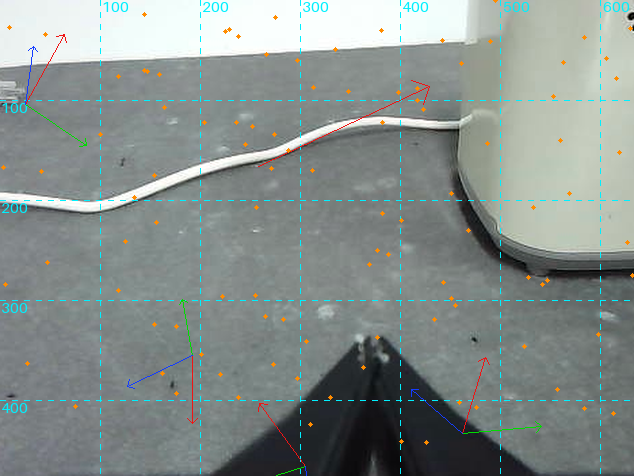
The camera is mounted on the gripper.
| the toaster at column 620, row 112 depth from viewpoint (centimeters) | 27.2 |
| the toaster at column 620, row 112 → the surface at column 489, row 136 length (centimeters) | 7.3 |
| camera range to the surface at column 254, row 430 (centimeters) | 26.8 |
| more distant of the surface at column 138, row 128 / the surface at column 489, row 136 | surface at column 138, row 128 |
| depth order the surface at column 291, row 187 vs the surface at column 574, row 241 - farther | surface at column 291, row 187 |
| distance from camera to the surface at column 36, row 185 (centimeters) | 48.0 |
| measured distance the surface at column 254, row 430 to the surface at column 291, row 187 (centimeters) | 22.0 |
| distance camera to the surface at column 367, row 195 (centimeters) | 43.5 |
